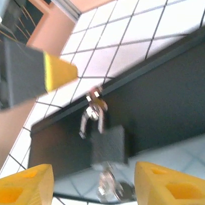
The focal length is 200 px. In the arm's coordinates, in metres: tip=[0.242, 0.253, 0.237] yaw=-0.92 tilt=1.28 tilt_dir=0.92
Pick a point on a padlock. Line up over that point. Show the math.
Padlock: pixel (107, 146)
Going straight down, the gripper lands at: (150, 197)
Offset right in the image ≈ -0.022 m
Offset up in the image ≈ 0.038 m
Image right, in the arm's axes = (cos(yaw), sin(yaw)) = (cos(-0.92), sin(-0.92)) = (0.606, -0.796)
Image up, in the arm's axes = (-sin(yaw), cos(yaw)) = (0.796, 0.606)
Move = offset right × image right + offset up × image up = -0.022 × (0.606, -0.796) + 0.038 × (0.796, 0.606) = (0.017, 0.041) m
New position = tip + move = (0.242, 0.253) + (0.017, 0.041) = (0.259, 0.294) m
Length of the move = √(0.017² + 0.041²) = 0.044 m
Lined up already (within 0.02 m)? 0.044 ≥ 0.02, so no
